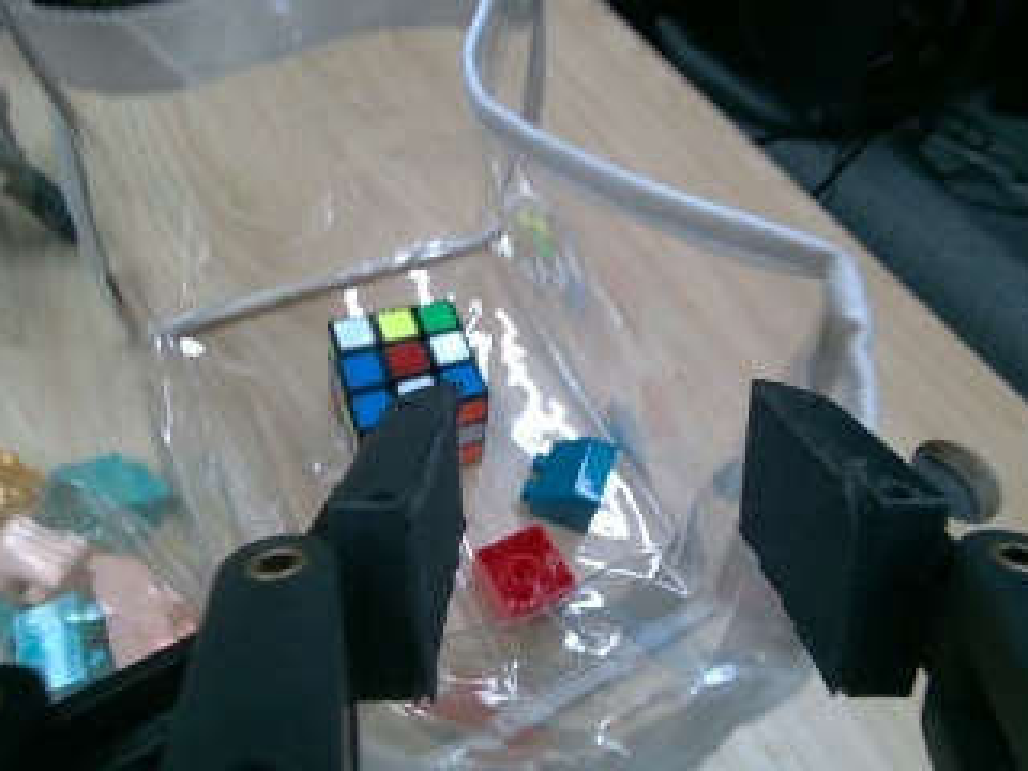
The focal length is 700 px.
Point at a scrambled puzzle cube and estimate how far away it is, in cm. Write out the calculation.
Pixel: (403, 348)
Edges: (336, 389), (483, 380)
Apparent size = √((483 − 336)² + (389 − 380)²) = 147 px
True size ≈ 5.9 cm
Distance from the camera = focal length × true size / apparent size = 700 × 5.9 / 147 = 28.1 cm
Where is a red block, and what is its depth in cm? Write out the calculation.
Pixel: (525, 576)
Edges: (505, 536), (539, 605)
Apparent size = √((539 − 505)² + (605 − 536)²) = 77 px
True size ≈ 3.1 cm
Distance from the camera = focal length × true size / apparent size = 700 × 3.1 / 77 = 28.2 cm
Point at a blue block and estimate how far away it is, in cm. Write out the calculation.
Pixel: (563, 489)
Edges: (553, 518), (582, 440)
Apparent size = √((582 − 553)² + (518 − 440)²) = 83 px
True size ≈ 3.7 cm
Distance from the camera = focal length × true size / apparent size = 700 × 3.7 / 83 = 31.2 cm
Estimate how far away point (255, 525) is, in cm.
29.9
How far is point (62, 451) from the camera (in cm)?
30.5
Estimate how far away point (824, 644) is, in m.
0.078
